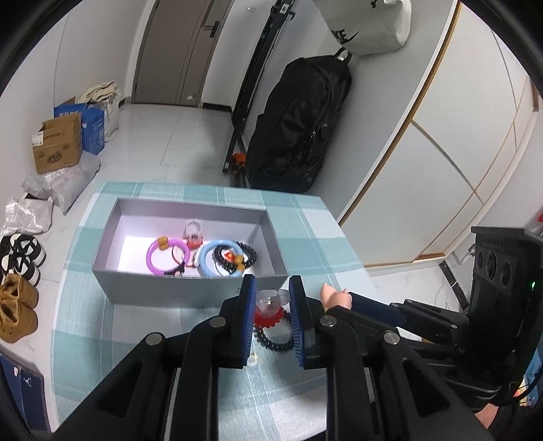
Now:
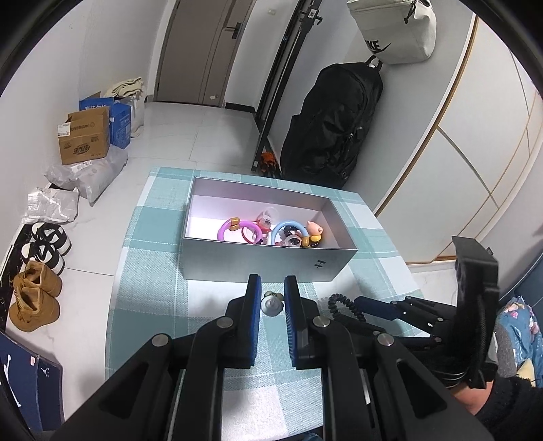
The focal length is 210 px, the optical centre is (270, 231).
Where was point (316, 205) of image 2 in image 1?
[253, 219]
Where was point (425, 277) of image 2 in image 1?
[407, 277]
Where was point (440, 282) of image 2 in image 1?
[423, 282]
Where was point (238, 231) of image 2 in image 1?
[168, 250]
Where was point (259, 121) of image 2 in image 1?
[235, 121]
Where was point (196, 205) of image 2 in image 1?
[125, 226]
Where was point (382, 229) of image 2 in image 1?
[344, 237]
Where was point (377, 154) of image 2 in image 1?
[345, 153]
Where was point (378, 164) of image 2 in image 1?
[346, 163]
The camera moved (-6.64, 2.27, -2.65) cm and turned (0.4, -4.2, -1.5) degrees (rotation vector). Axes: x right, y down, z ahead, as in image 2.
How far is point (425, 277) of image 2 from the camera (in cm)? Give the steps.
Same point in image 1: (407, 277)
Lens distortion: too large to triangulate
Depth ≈ 103.5 cm
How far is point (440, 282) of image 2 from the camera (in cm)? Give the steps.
Same point in image 1: (423, 282)
Lens distortion: too large to triangulate
Depth ≈ 106.2 cm
